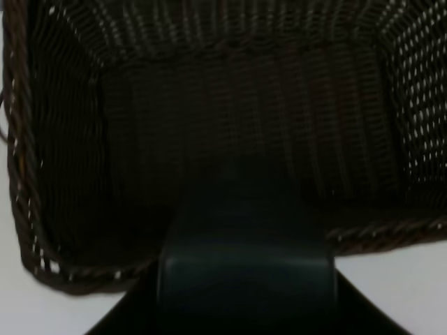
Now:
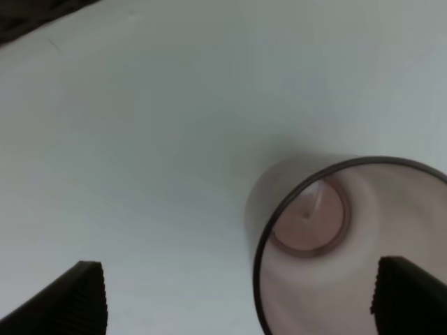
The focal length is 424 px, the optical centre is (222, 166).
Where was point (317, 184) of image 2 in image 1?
out of view
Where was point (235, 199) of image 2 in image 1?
out of view
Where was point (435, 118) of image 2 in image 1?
out of view
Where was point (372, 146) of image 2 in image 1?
out of view
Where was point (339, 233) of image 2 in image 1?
out of view
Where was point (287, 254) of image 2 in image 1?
out of view
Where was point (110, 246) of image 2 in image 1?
out of view
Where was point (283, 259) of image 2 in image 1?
out of view
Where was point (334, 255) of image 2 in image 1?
out of view
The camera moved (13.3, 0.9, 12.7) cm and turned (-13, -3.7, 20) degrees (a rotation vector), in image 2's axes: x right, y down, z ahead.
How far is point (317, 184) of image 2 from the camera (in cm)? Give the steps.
Match in image 1: out of view, so can't triangulate
Estimated depth ≈ 23.1 cm
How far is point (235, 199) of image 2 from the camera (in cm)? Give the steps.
Match in image 1: out of view, so can't triangulate
Estimated depth ≈ 23.0 cm
